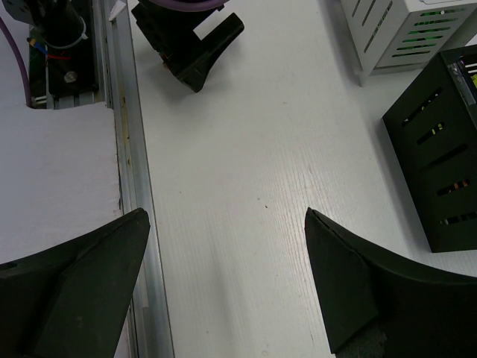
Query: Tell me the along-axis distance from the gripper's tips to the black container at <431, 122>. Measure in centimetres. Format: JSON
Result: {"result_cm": 16.6}
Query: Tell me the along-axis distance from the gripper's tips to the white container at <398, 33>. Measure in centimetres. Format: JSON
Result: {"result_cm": 25.6}
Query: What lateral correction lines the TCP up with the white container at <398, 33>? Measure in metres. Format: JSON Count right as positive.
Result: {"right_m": 0.185}
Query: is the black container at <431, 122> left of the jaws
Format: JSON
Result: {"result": false}
